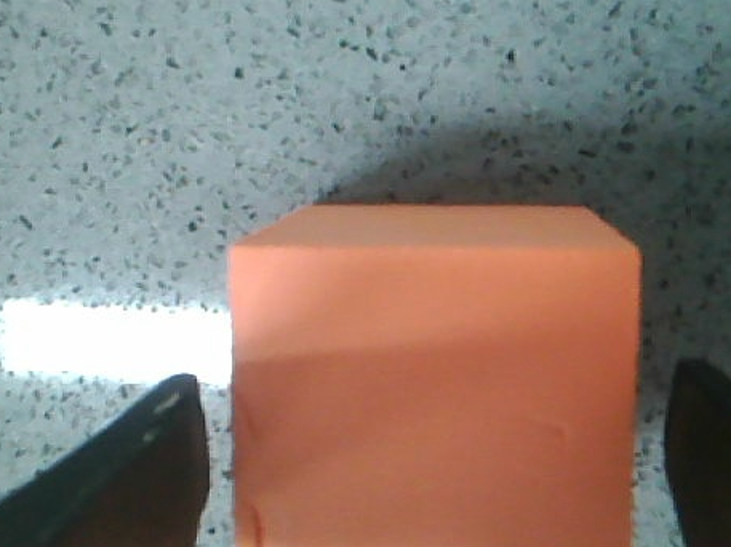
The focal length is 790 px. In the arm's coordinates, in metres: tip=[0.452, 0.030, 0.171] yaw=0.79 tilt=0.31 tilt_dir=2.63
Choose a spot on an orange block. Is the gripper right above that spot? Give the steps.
Orange block: at (434, 357)
Spot straight below the gripper: (455, 425)
Offset right in the image ≈ -0.003 m
Offset up in the image ≈ 0.011 m
Image right, in the arm's axes = (cos(yaw), sin(yaw)) = (cos(0.79), sin(0.79)) = (0.704, 0.710)
Image up, in the arm's axes = (-sin(yaw), cos(yaw)) = (-0.710, 0.704)
Move = offset right × image right + offset up × image up = -0.003 × (0.704, 0.710) + 0.011 × (-0.710, 0.704) = (-0.010, 0.006) m
Target = tip + move = (0.452, 0.030) + (-0.010, 0.006) = (0.442, 0.036) m
Distance to move = √((-0.010)² + 0.006²) = 0.012 m
Lined up (within 0.02 m)? 0.012 < 0.02, so yes
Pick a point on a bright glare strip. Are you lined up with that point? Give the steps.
Bright glare strip: at (64, 338)
Spot straight below the gripper: (455, 425)
Offset right in the image ≈ -0.094 m
Offset up in the image ≈ 0.001 m
Image right, in the arm's axes = (cos(yaw), sin(yaw)) = (cos(0.79), sin(0.79)) = (0.704, 0.710)
Image up, in the arm's axes = (-sin(yaw), cos(yaw)) = (-0.710, 0.704)
Move = offset right × image right + offset up × image up = -0.094 × (0.704, 0.710) + 0.001 × (-0.710, 0.704) = (-0.067, -0.066) m
Target = tip + move = (0.452, 0.030) + (-0.067, -0.066) = (0.385, -0.036) m
Distance to move = √((-0.067)² + (-0.066)²) = 0.094 m
Lined up (within 0.02 m)? 0.094 ≥ 0.02, so no
